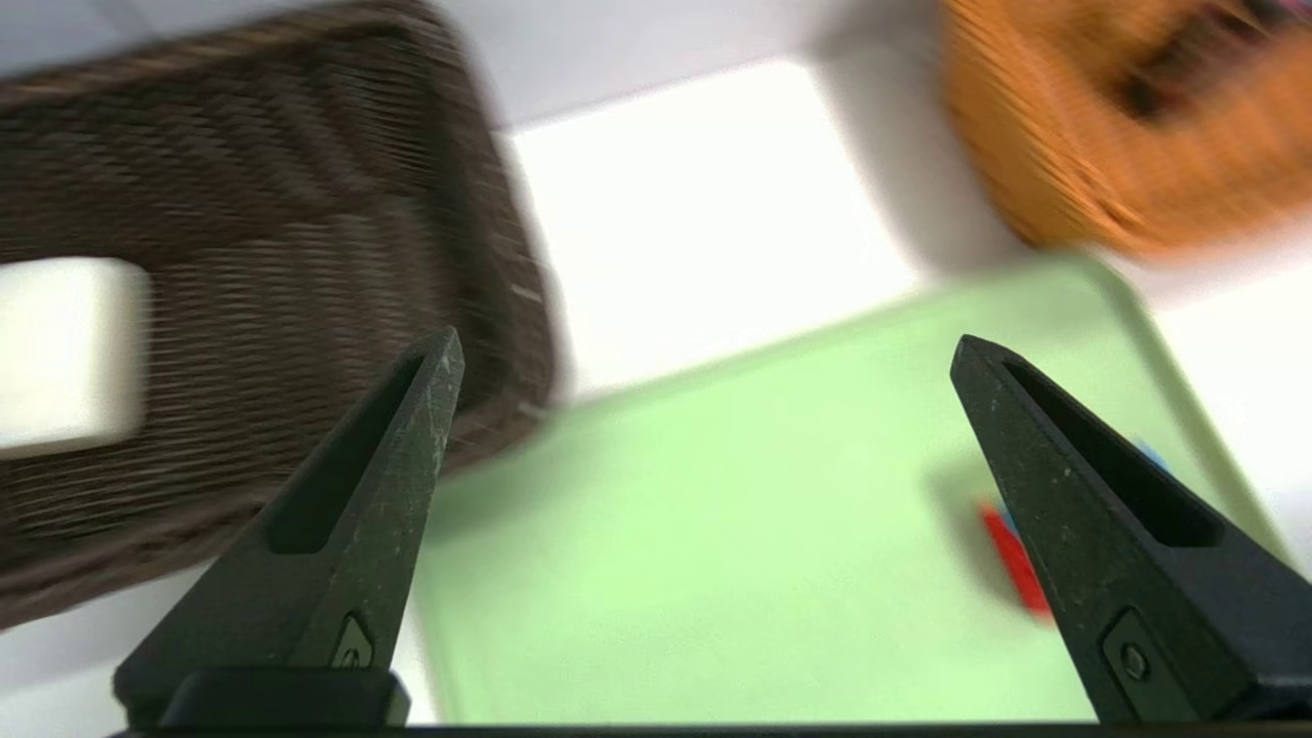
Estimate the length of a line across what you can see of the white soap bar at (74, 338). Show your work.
Physical size ≈ 9.2 cm
Edges: (74, 257), (74, 450)
Size in the image = 450 - 257 = 193 px
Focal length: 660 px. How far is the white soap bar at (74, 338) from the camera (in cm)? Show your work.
Depth = focal length * physical size / size in the image = 660 * 9.2 / 193 = 31.5 cm
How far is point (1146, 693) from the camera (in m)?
0.07
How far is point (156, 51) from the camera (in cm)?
26.1
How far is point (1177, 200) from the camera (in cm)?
34.7
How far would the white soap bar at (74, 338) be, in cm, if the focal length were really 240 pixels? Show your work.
Depth = focal length * physical size / size in the image = 240 * 9.2 / 193 = 11.4 cm
